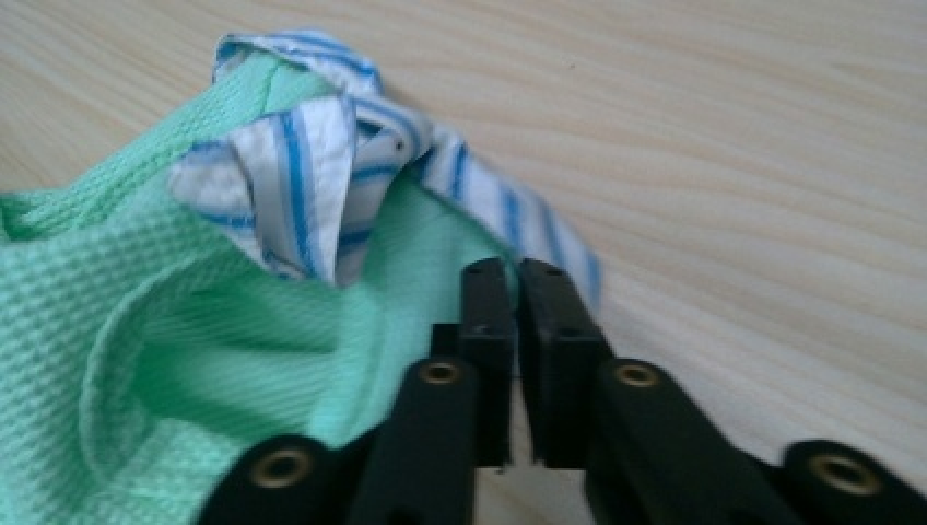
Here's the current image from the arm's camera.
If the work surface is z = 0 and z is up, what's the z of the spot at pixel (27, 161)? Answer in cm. roughly 0 centimetres
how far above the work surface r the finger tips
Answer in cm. roughly 2 centimetres
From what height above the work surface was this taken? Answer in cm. roughly 12 centimetres
